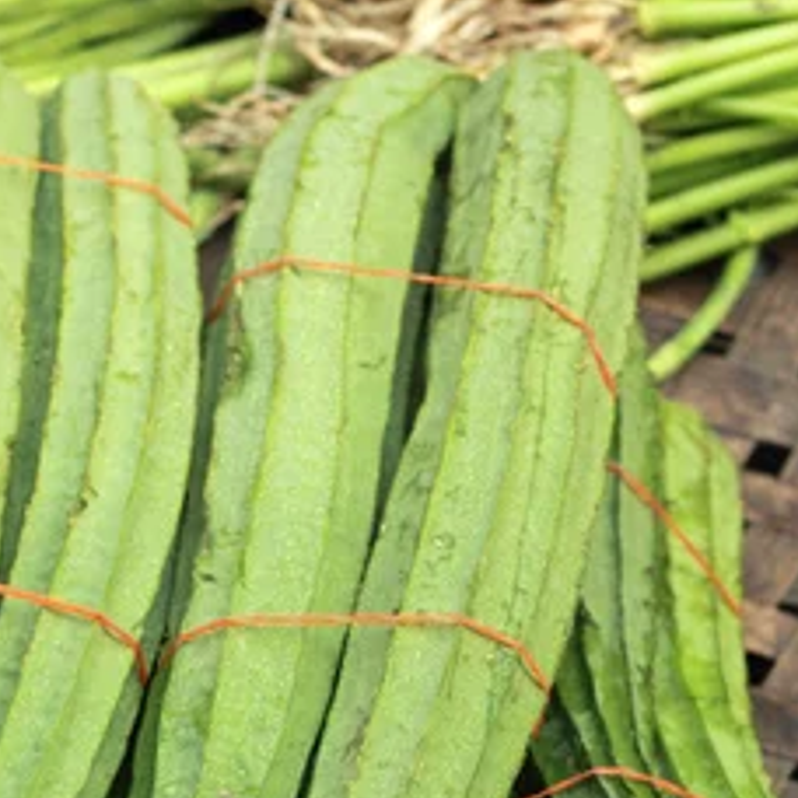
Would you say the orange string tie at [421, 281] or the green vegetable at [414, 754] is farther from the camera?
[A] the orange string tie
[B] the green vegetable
A
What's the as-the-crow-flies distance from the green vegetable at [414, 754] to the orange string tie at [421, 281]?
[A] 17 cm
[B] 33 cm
A
